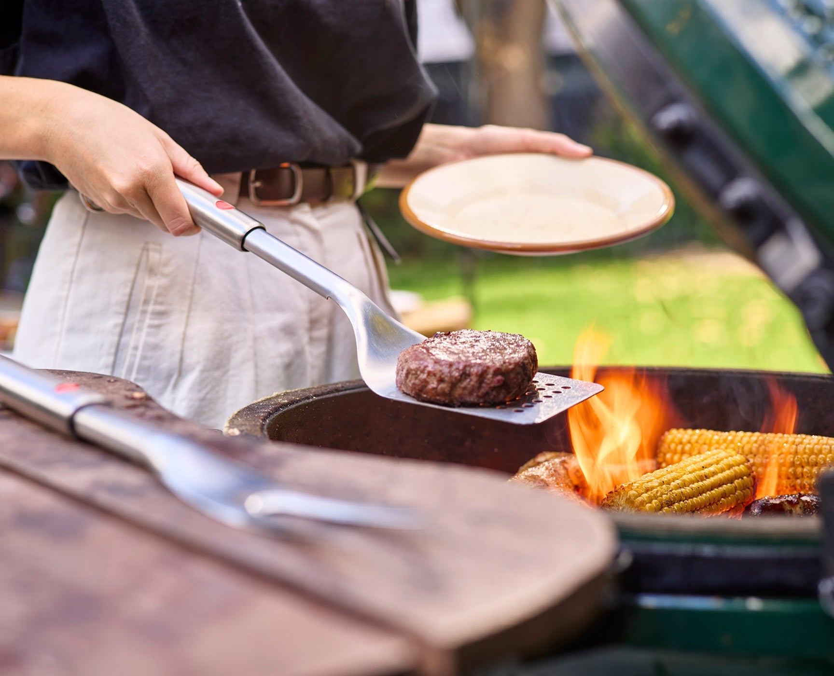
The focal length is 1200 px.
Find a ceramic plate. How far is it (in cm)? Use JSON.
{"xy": [537, 204], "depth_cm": 122.2}
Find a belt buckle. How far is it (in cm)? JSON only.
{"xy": [277, 201], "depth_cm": 117.1}
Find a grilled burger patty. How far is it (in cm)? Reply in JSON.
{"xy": [467, 366], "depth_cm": 90.9}
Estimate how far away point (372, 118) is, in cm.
125.0
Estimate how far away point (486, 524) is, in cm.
66.9
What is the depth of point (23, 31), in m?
1.100
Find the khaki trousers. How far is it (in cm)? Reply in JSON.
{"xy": [194, 308], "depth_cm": 113.9}
